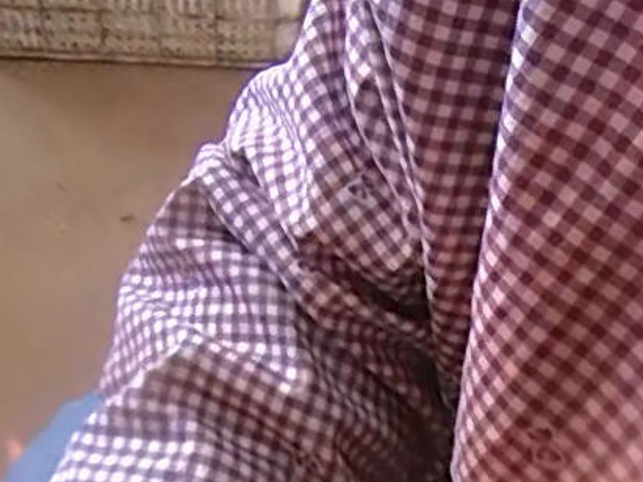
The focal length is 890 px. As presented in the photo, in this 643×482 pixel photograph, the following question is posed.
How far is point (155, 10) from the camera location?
114.1cm

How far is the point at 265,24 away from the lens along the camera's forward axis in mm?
1136

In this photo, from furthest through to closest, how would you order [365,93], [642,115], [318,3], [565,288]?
[318,3] > [365,93] > [565,288] > [642,115]

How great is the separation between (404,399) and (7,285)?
2.407 ft

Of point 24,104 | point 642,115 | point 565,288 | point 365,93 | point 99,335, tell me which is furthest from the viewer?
point 24,104

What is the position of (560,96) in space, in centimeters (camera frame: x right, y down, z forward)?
(5.2, -3.1, 19.2)

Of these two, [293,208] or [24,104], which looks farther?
[24,104]

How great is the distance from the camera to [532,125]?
19.8 cm

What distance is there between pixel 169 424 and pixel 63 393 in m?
0.66

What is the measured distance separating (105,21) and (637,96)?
3.451 feet

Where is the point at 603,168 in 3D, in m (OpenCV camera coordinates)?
(0.061, -0.016, 0.196)

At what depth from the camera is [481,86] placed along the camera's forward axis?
0.22m

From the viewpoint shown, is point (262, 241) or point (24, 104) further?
point (24, 104)

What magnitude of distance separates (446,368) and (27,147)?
2.911ft

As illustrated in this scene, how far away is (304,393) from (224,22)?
0.93m

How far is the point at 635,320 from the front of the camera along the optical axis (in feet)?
0.68

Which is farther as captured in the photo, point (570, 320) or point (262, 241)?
point (262, 241)

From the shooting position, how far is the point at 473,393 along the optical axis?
24.1 cm

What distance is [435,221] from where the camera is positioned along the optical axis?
24.5 cm

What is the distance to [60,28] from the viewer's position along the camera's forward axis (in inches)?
44.74

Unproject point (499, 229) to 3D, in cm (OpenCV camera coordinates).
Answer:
(4.2, -0.3, 21.4)

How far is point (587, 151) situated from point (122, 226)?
33.93 inches

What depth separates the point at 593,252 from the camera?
0.669ft
